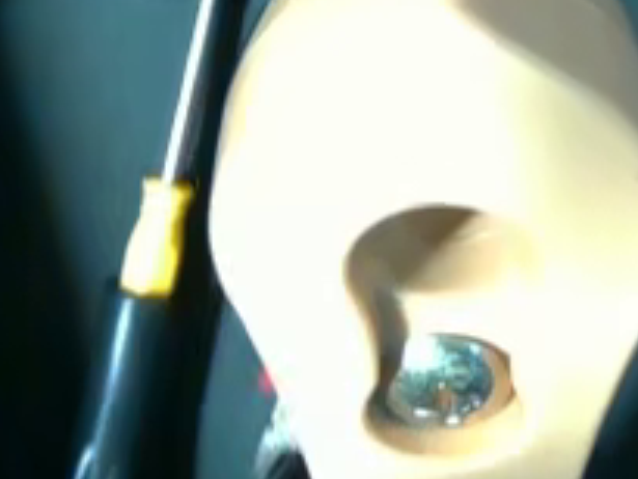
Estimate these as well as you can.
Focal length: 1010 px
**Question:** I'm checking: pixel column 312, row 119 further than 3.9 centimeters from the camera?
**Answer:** yes

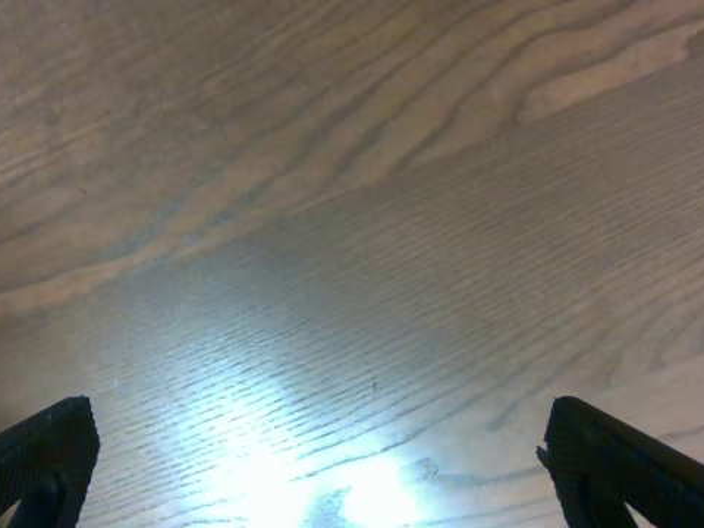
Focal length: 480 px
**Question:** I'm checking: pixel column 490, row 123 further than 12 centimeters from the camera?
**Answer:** yes

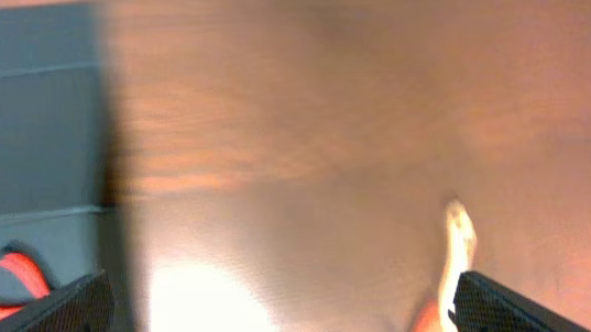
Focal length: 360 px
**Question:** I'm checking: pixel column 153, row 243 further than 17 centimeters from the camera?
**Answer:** yes

